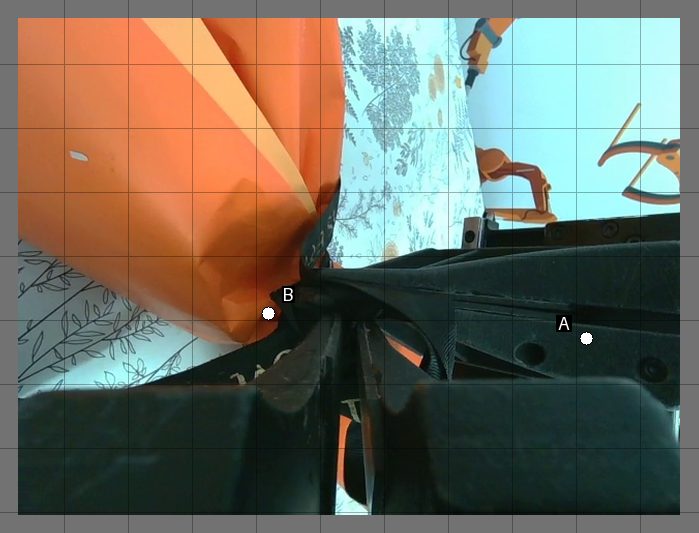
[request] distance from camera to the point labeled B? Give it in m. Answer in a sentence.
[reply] The range from the camera to the point labeled B is 0.154 meters.
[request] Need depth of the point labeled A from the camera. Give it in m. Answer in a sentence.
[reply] The scene depth at the point labeled A is 0.123 meters.
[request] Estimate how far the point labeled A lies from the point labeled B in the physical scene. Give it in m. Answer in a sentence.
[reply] The distance of the point labeled B from the point labeled A is about 0.107 meters.
